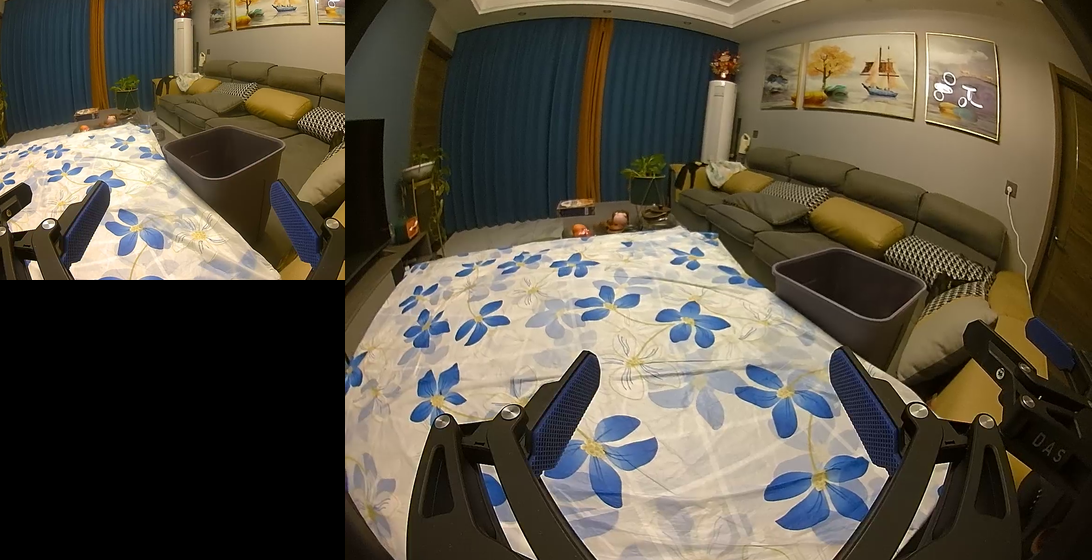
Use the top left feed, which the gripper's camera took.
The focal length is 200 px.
Question: The paintings at [272, 1] to the grey bin at [225, 162], how far in meters?
Answer: 2.26

Question: Find the distance between the surface at [66, 107] and the surface at [119, 16]. [meters]
Answer: 1.84

Question: Of the two, the paintings at [272, 1] and the grey bin at [225, 162], which one is farther back?
Answer: paintings

Question: Estimate the camera's range to the surface at [219, 0]. [meters]
Answer: 2.51

Question: Has the surface at [341, 136] got more than 0.3 m of space between it and the camera?
Answer: Yes

